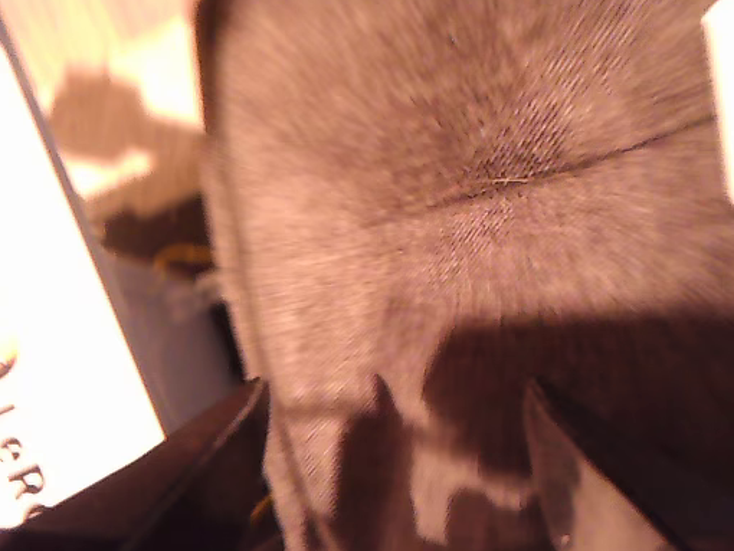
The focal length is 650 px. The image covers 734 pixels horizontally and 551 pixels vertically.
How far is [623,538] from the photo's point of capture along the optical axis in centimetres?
8.9

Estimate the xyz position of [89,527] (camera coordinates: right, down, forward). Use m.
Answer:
(-0.032, 0.029, 0.077)

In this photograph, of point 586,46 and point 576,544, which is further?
point 586,46

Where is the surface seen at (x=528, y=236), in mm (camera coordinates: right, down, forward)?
(41, -10, 165)

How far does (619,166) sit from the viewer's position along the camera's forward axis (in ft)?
0.50

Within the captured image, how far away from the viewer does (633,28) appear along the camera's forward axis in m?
0.14

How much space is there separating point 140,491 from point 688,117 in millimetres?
131

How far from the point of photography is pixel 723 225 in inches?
5.43

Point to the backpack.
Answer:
[492, 128]

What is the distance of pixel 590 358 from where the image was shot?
0.16 metres

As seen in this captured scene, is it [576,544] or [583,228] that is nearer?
[576,544]

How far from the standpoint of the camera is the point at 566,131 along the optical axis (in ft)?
0.52

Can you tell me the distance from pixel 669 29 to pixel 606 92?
0.02 metres

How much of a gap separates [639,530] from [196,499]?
6.1 cm

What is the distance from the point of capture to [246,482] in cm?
11.6

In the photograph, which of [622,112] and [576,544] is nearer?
[576,544]

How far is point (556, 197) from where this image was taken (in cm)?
16.1
